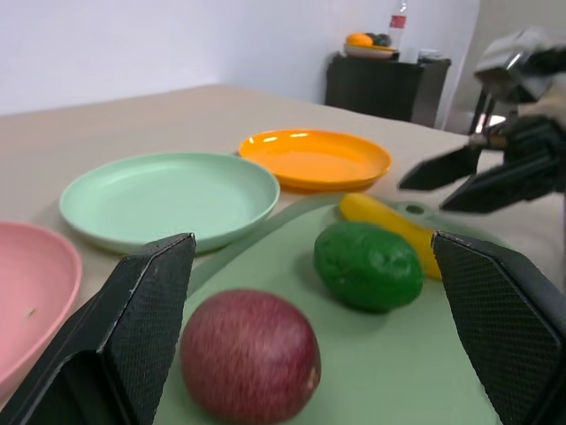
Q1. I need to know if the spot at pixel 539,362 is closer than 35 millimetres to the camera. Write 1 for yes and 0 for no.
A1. 0

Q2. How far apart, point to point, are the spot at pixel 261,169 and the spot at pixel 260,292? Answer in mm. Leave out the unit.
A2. 226

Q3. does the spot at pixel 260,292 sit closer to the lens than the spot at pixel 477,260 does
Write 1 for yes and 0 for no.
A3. 0

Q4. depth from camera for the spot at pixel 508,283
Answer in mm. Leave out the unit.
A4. 68

